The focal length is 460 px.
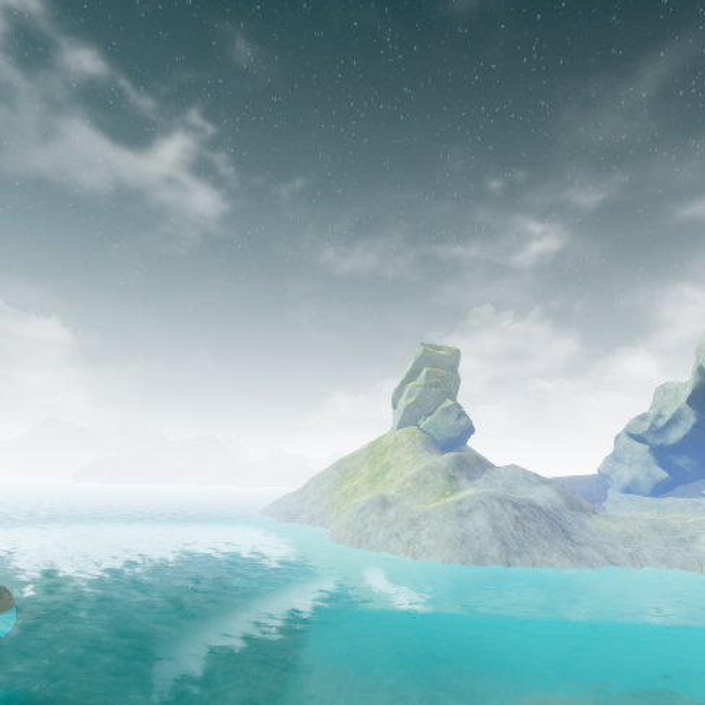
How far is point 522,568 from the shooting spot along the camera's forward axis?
2996cm

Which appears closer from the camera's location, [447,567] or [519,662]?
[519,662]

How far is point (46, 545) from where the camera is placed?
6642 centimetres

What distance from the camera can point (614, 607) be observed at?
2564 cm

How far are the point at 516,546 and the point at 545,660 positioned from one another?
921 cm

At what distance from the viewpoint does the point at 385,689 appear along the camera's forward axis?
68.7 ft

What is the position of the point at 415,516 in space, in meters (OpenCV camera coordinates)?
(4.76, 12.97, 35.51)

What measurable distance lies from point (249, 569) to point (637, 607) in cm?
3408

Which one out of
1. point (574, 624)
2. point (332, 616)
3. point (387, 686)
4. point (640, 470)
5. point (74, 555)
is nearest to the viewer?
point (387, 686)

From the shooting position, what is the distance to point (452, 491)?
128 ft

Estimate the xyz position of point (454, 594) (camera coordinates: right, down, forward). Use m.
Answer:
(6.00, 14.64, 27.21)

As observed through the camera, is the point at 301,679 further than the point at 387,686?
Yes

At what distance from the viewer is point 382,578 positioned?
1215 inches

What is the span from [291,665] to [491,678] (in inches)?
410

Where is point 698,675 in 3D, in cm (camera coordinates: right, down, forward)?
(1592, 1510, 2159)

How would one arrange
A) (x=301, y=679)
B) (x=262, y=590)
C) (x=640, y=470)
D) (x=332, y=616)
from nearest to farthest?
(x=301, y=679) < (x=332, y=616) < (x=262, y=590) < (x=640, y=470)

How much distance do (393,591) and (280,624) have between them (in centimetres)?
812

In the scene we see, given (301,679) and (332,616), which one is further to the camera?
(332,616)

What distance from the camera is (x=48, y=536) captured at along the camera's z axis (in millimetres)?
71659

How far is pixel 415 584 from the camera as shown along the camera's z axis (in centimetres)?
2846

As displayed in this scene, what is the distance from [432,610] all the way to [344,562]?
413 inches

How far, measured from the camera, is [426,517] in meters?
34.7

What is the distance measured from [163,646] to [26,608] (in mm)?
21340
